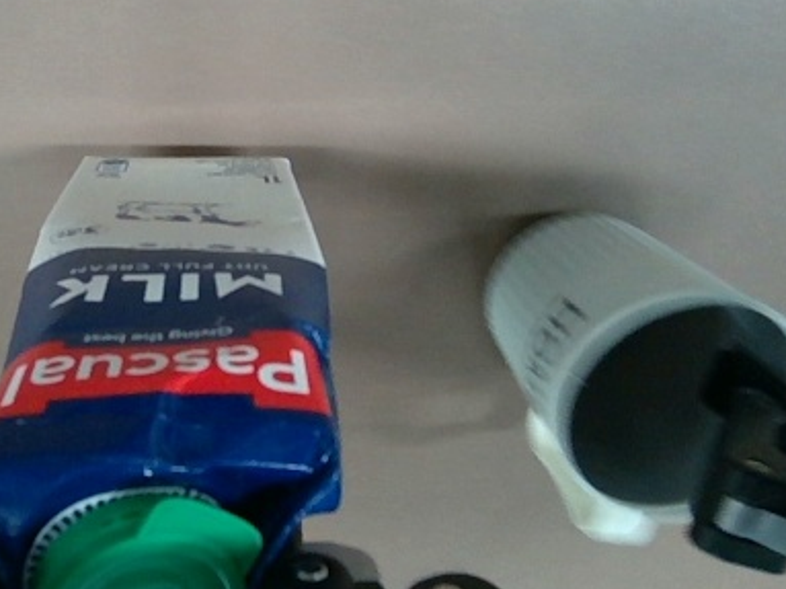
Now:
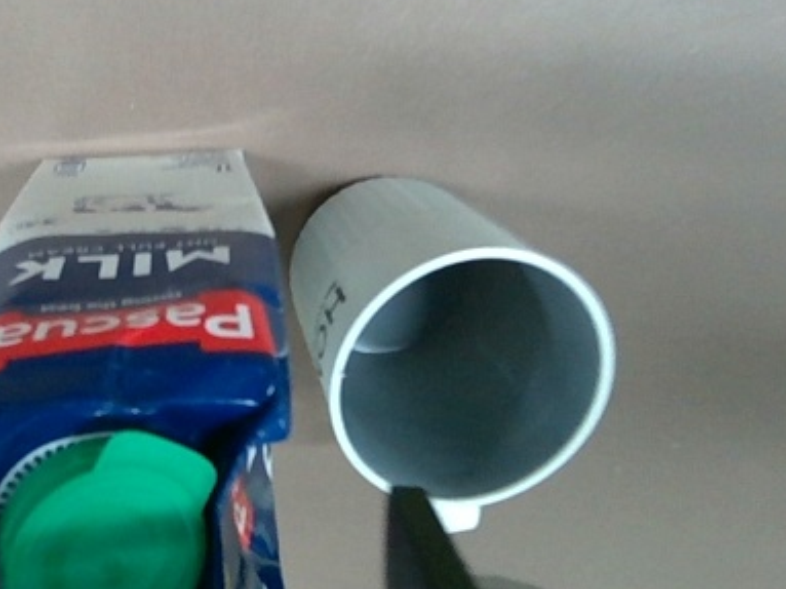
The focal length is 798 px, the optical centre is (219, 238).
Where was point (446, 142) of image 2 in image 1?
[663, 165]
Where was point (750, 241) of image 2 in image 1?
out of view
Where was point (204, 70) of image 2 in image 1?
[449, 108]
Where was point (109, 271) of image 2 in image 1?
moved
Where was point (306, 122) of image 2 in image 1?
[538, 150]
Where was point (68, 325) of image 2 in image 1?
moved
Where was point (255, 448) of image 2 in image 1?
moved
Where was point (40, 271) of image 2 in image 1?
moved
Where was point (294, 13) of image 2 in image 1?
[533, 55]
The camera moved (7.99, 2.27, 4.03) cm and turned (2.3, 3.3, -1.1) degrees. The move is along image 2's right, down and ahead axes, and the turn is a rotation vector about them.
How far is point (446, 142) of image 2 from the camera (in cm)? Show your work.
Match in image 1: (663, 165)
Lens distortion: small
Without the rotation = (663, 165) rotated by (-2.3, -3.3, 1.1) degrees = (605, 207)
Parallax in x = 605 − 446 = 159 px
Pixels from centre = 605 − 219 = 386 px
Depth = (focal length × move right − pixels from centre × move ahead) ÷ parallax = (798 × 7.99 − 386 × 4.03) ÷ 159 = (6376.02 − 1555.58) ÷ 159 = 4820.44 ÷ 159 = 30.3 cm
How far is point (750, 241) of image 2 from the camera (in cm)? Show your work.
Match in image 1: out of view, so can't triangulate
Depth ≈ 31.9 cm
